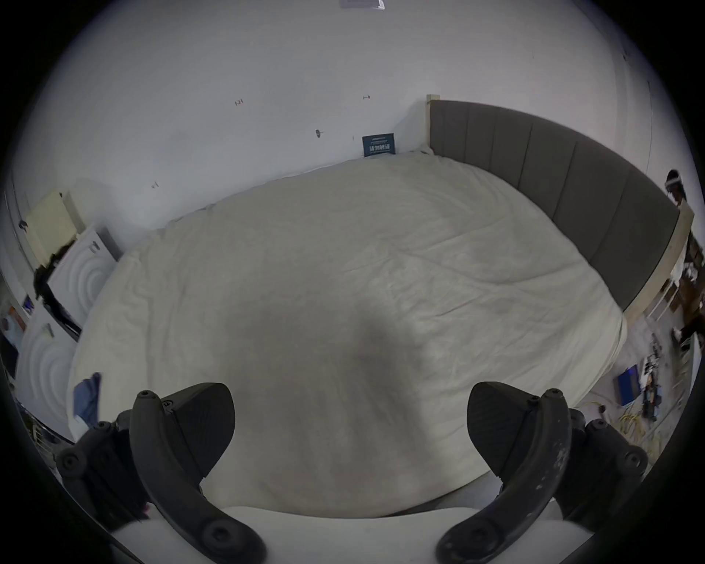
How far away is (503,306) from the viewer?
0.299 meters

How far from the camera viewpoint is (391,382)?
0.260 metres

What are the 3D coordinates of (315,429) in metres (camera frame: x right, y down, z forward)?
(-0.049, 0.192, 0.226)

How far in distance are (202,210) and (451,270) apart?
43.55 inches

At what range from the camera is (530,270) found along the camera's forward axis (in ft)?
1.080

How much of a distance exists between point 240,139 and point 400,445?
48.58 inches

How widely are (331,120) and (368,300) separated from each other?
97.1 centimetres

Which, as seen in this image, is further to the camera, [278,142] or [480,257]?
[278,142]

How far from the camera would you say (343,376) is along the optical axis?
27.4 cm

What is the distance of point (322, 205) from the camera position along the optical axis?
607 millimetres

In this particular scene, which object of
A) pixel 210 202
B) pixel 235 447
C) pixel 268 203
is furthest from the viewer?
pixel 210 202

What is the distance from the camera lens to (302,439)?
0.712 ft

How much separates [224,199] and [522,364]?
124.1 cm

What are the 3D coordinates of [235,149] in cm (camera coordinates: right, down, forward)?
(-58.5, -66.7, 79.9)

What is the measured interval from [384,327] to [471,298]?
16.1 cm

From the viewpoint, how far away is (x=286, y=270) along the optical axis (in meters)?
0.429

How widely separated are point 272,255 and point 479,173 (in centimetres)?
75.6

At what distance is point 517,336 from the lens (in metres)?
0.261

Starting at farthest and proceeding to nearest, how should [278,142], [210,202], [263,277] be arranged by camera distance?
[210,202] > [278,142] > [263,277]

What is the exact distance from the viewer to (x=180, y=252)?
0.579 metres

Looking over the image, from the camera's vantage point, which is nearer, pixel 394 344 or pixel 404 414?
pixel 404 414

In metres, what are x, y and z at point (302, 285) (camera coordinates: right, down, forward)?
(-0.098, 0.006, 0.395)

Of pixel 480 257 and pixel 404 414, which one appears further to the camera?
pixel 480 257
